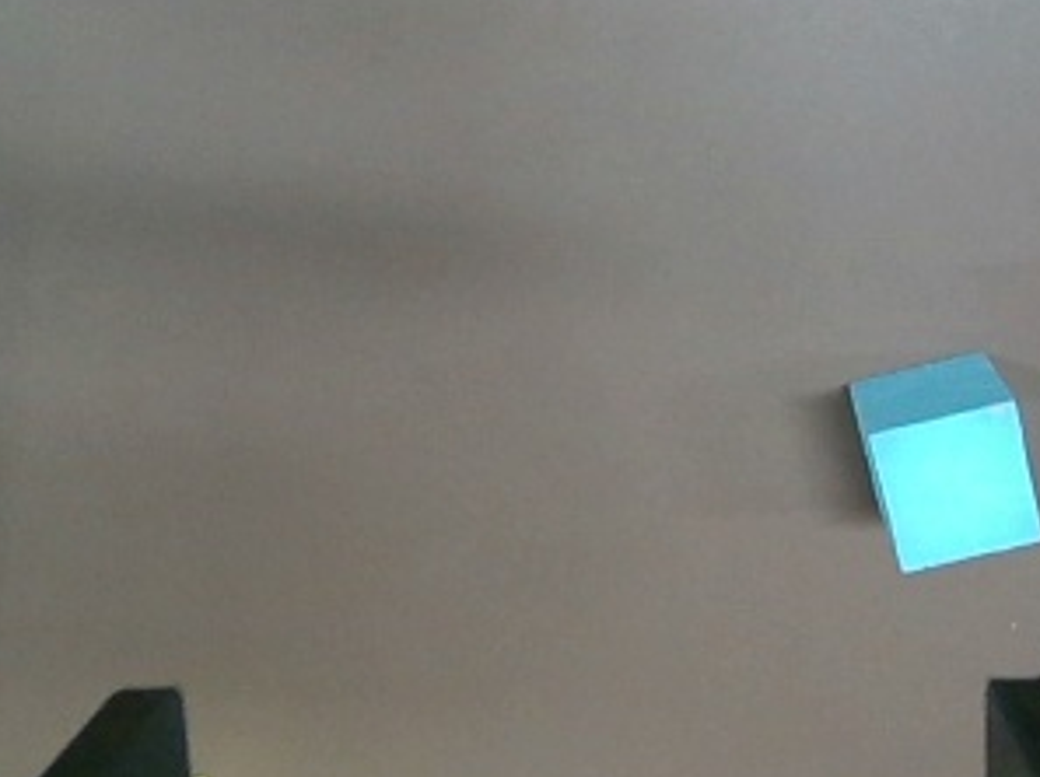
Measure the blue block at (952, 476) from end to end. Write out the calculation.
Real size ≈ 7.9 cm
Endpoints: (925, 365), (972, 555)
Size in the image = √((972 − 925)² + (555 − 365)²) = 196 px
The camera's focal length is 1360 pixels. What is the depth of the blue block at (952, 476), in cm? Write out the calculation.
Depth = focal length × real size ÷ size in the image = 1360 × 7.9 ÷ 196 = 54.8 cm
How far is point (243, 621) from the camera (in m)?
0.60
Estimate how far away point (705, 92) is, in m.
0.55
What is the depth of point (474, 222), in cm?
56.0
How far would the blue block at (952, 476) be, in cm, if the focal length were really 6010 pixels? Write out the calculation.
Depth = focal length × real size ÷ size in the image = 6010 × 7.9 ÷ 196 = 242.2 cm
